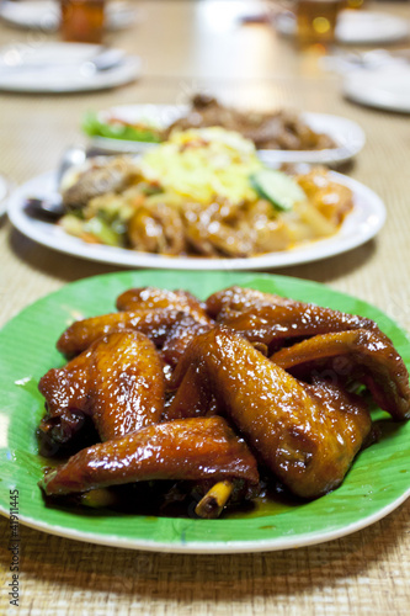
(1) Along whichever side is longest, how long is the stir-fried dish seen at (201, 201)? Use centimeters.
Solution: ~21.4 cm.
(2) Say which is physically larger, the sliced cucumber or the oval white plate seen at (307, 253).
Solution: The oval white plate.
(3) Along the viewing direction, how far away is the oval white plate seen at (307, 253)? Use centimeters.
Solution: ~68.8 cm.
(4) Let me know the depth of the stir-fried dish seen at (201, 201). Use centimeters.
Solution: ~75.9 cm.
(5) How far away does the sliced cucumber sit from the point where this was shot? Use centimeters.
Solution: ~76.4 cm.
